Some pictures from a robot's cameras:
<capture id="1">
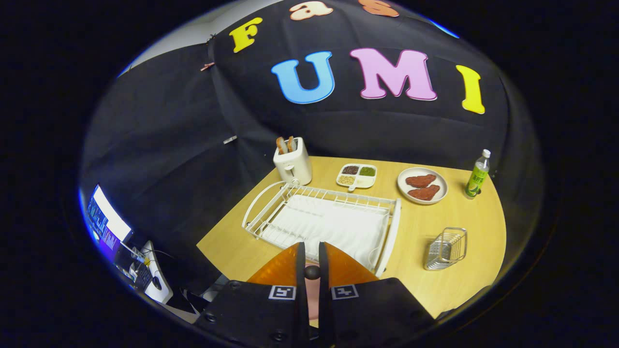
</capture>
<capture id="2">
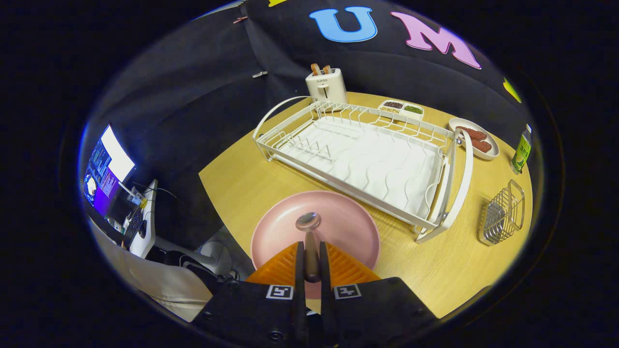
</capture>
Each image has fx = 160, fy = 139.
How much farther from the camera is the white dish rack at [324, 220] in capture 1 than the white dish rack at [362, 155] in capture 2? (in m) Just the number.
0.15
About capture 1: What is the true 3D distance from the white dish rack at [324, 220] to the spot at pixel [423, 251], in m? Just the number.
0.32
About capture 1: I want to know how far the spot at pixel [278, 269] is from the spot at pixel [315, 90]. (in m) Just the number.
0.78
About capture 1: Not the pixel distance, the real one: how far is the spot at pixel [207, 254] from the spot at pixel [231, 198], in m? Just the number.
0.60
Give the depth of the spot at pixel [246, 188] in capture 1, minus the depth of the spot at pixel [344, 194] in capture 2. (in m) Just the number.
0.77
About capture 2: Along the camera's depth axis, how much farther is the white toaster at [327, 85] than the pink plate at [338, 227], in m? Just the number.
0.18
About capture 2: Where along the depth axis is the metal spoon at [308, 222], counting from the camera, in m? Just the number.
0.22
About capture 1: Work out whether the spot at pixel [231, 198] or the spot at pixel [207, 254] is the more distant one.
spot at pixel [231, 198]
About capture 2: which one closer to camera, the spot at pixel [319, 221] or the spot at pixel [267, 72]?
spot at pixel [319, 221]
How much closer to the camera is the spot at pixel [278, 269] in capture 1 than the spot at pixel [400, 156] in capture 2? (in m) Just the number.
0.20
